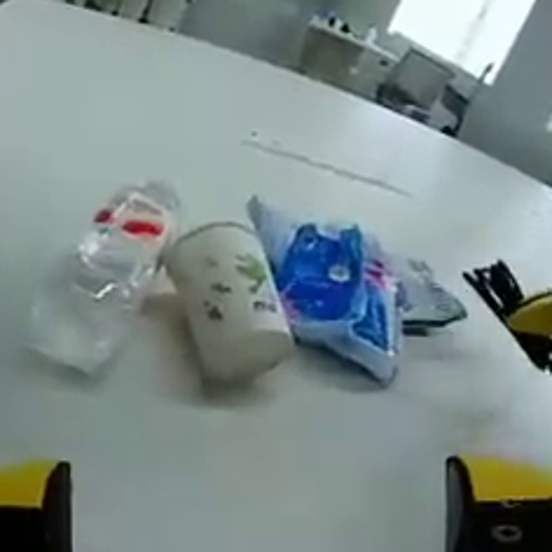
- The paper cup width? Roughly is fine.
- roughly 0.05 meters
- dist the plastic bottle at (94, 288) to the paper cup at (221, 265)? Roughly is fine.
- Just about 0.08 meters.
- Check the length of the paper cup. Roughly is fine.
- 0.10 meters or so.
